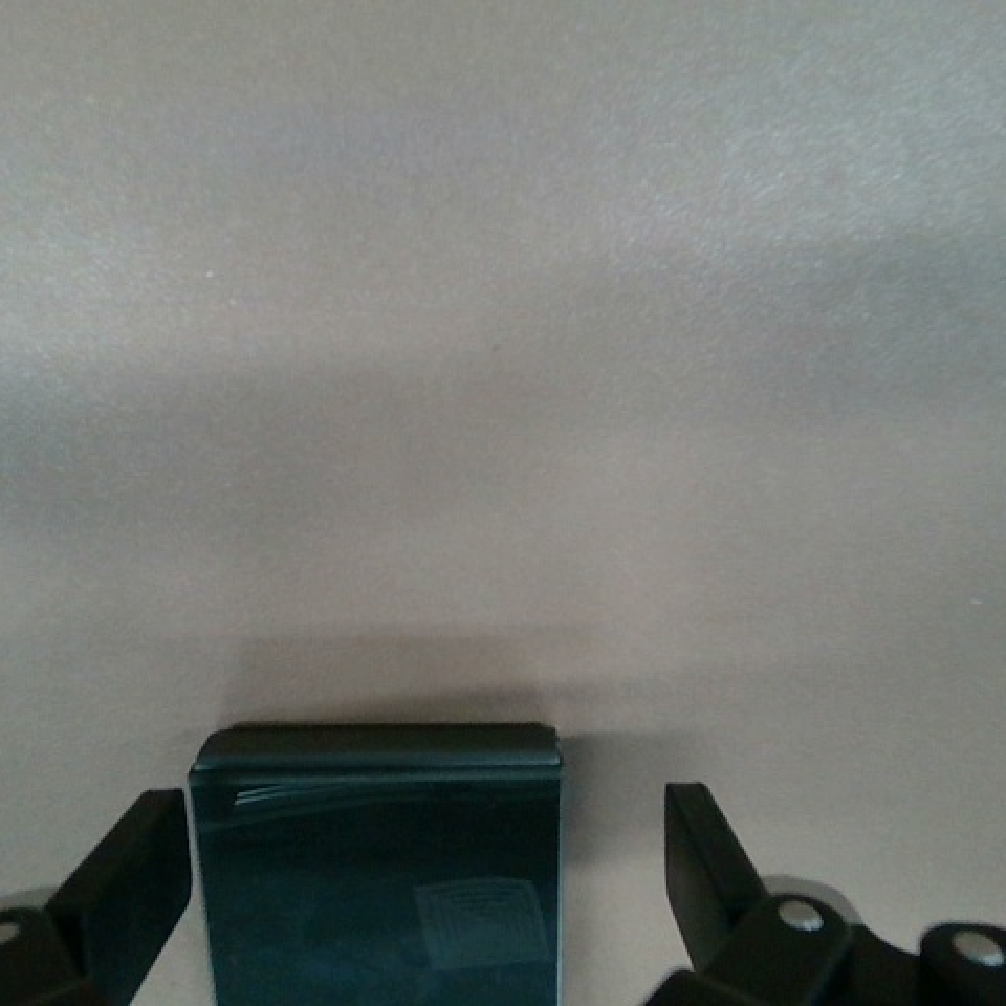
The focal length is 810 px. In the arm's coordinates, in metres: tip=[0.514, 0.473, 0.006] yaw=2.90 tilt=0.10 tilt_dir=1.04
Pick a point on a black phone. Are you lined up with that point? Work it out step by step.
Black phone: pixel (376, 868)
Where the gripper would land: (427, 801)
Gap right in the image ~ -0.009 m
Gap up in the image ~ -0.006 m
Image right, in the arm's axes = (cos(yaw), sin(yaw)) = (cos(2.90), sin(2.90)) = (-0.971, 0.239)
Image up, in the arm's axes = (-sin(yaw), cos(yaw)) = (-0.239, -0.971)
Move = gap right * image right + gap up * image up = -0.009 * (-0.971, 0.239) + (-0.006) * (-0.239, -0.971) = (0.010, 0.004) m
Goal = tip + move = (0.514, 0.473) + (0.010, 0.004) = (0.524, 0.477) m
Distance to move = sqrt(0.010**2 + 0.004**2) = 0.011 m
Lined up (within 0.02 m)? 0.011 < 0.02, so yes
